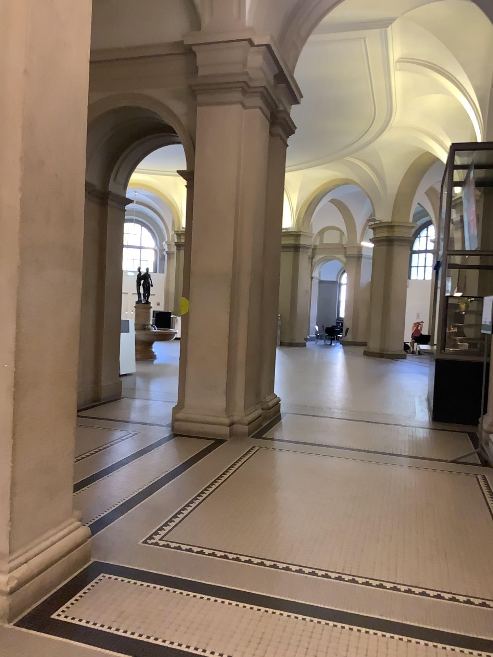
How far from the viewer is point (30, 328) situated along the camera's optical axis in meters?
2.75

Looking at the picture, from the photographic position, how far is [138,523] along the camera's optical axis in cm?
382

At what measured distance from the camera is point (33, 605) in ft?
8.95

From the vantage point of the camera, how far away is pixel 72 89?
2.92 metres

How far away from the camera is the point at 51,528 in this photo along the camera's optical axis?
9.82ft

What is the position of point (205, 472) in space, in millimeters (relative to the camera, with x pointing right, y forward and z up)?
(-364, 4965, -1370)

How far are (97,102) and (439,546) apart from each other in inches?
144

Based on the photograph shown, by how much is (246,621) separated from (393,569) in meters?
1.09

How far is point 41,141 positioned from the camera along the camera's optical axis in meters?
2.81

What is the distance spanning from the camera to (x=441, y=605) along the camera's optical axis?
9.72ft

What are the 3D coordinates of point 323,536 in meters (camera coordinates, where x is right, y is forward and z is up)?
(0.54, 3.76, -1.48)

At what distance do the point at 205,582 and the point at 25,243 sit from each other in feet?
6.80

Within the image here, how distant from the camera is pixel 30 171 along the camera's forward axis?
2775mm

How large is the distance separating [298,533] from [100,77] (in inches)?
127

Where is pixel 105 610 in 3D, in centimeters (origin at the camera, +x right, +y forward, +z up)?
(-70, 274, -145)

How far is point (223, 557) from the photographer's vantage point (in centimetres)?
338
